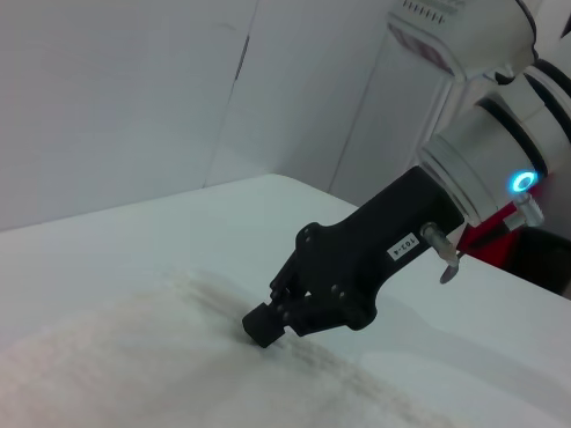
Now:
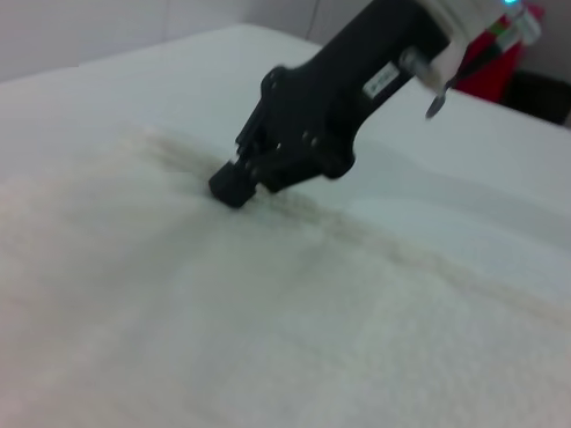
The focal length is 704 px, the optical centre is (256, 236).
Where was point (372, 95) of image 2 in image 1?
[394, 258]
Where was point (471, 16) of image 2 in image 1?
[483, 202]
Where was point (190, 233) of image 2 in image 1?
[221, 370]
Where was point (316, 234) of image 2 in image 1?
[336, 380]
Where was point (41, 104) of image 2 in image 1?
[92, 240]
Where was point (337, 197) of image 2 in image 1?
[354, 348]
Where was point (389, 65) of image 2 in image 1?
[411, 235]
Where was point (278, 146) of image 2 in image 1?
[307, 294]
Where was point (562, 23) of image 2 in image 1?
[570, 187]
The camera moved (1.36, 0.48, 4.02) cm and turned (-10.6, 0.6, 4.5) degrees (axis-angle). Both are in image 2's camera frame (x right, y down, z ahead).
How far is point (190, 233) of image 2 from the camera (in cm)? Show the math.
Match in image 1: (221, 370)
Lens distortion: small
With the camera's turn undone = (221, 370) rotated by (10.6, -0.6, -4.5) degrees = (220, 241)
Shift in x = 220 - 190 = 30 px
Pixels from centre = 220 - 256 = -36 px
Depth = (focal length * move right - pixels from centre * move ahead) / shift = (704 * 1.36 - (-36) * 4.02) / 30 = (957.44 - (-144.72)) / 30 = 1102.16 / 30 = 36.7 cm
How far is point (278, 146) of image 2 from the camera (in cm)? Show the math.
Match in image 1: (307, 294)
Lens distortion: small
With the camera's turn undone = (307, 294) rotated by (10.6, -0.6, -4.5) degrees = (299, 160)
Shift in x = 299 - 278 = 21 px
Pixels from centre = 299 - 256 = 43 px
Depth = (focal length * move right - pixels from centre * move ahead) / shift = (704 * 1.36 - 43 * 4.02) / 21 = (957.44 - 172.86) / 21 = 784.58 / 21 = 37.4 cm
